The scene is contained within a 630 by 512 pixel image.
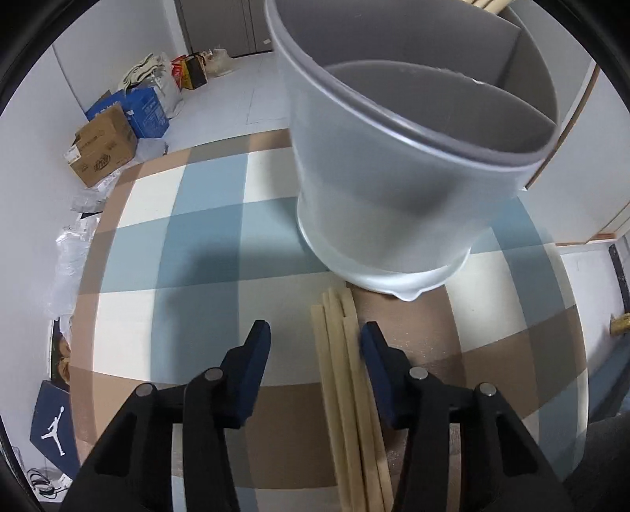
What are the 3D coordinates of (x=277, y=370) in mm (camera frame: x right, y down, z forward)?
(-20, 56, 124)

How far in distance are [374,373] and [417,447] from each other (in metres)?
0.04

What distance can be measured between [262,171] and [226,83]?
1.55 metres

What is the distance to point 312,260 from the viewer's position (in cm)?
15.2

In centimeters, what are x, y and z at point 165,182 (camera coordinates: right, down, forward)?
(-14.1, -8.1, 18.8)

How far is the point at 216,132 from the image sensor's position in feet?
2.88

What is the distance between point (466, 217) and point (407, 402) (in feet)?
0.21

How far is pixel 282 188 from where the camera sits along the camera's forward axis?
17.8 cm

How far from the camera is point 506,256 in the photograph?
14.9cm

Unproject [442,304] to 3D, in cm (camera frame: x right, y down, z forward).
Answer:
(8.0, 2.2, 13.6)

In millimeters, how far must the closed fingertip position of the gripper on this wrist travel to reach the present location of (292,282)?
33

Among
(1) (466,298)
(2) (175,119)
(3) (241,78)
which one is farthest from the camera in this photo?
(3) (241,78)

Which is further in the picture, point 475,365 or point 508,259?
point 508,259

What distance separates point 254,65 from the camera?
1.29m

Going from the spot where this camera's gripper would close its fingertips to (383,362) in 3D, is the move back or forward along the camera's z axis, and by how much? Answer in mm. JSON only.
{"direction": "back", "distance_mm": 46}

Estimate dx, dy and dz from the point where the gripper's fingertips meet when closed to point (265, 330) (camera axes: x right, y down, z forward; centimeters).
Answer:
(-2.2, -0.6, -2.1)

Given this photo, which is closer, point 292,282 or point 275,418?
point 275,418

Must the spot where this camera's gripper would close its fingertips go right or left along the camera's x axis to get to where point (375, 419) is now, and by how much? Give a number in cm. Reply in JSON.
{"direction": "right", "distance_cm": 3.1}

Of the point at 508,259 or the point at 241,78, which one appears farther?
the point at 241,78

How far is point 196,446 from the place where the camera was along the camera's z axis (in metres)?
0.04

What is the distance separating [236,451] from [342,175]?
145mm

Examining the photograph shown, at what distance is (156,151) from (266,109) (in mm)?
531

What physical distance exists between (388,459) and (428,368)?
0.191ft

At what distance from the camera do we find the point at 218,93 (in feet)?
3.52

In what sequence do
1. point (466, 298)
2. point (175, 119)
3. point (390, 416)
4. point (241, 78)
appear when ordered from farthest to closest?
point (241, 78) → point (175, 119) → point (466, 298) → point (390, 416)

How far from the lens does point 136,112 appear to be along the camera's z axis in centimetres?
66.1

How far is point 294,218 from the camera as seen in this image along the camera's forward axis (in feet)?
0.54
